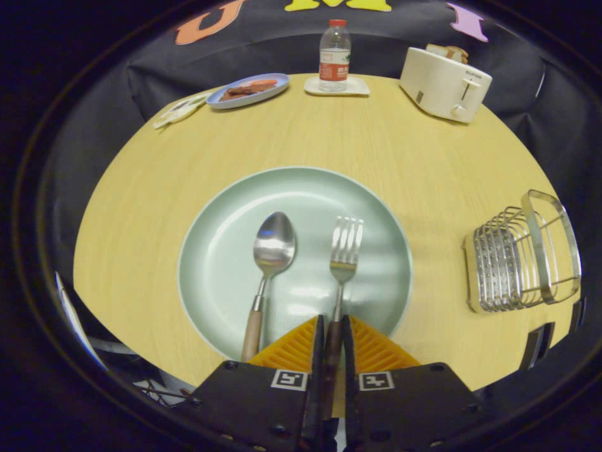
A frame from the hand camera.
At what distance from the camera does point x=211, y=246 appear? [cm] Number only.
18.5
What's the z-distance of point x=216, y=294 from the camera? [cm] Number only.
16.6
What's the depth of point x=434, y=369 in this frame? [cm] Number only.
5.0
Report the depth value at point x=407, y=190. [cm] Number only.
20.2
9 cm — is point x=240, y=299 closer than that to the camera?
No.
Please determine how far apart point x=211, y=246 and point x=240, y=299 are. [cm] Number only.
6.3
